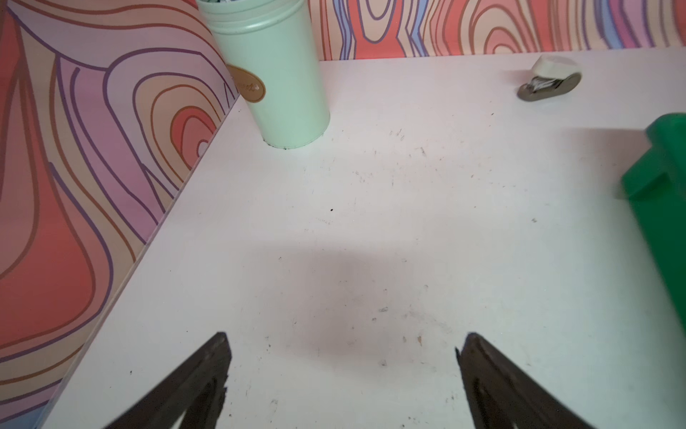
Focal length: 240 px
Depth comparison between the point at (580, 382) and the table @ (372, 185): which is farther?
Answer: The table @ (372, 185).
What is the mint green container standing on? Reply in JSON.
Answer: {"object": "mint green container", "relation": "on", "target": "white table"}
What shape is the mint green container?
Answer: It is roughly cylindrical.
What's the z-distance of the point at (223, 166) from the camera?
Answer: About 0.334 metres.
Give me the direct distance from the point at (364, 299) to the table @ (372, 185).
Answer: About 0.124 metres.
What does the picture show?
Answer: A scuffed white tabletop with a mint green container, a small stapler-like object and a green object at the right edge, in front of wavy-patterned walls, with two dark gripper fingers at the bottom.
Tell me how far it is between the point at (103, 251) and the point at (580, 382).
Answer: About 0.479 metres.
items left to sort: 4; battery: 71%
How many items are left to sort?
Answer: There are 4 items left to sort.
